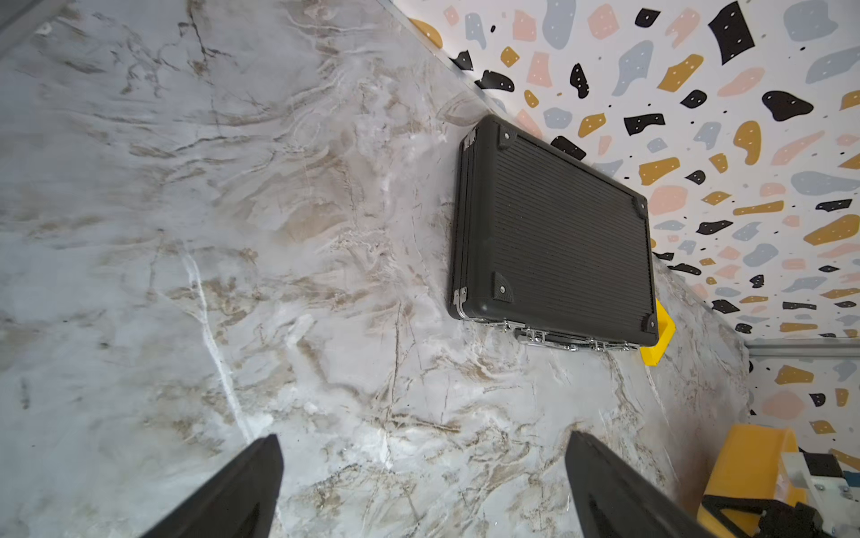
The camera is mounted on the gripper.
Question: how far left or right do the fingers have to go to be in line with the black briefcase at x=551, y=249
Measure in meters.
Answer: 0.134 to the right

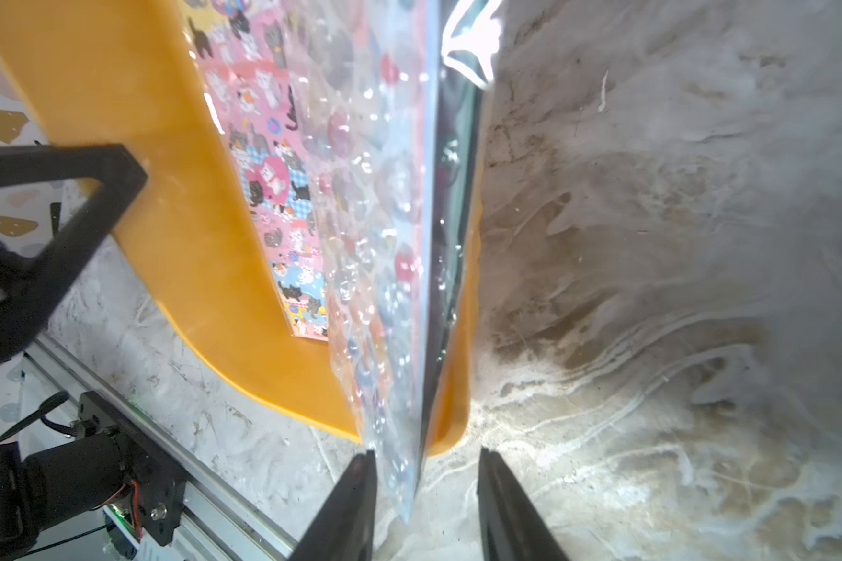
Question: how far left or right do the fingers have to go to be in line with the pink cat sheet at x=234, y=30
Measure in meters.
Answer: 0.079 to the left

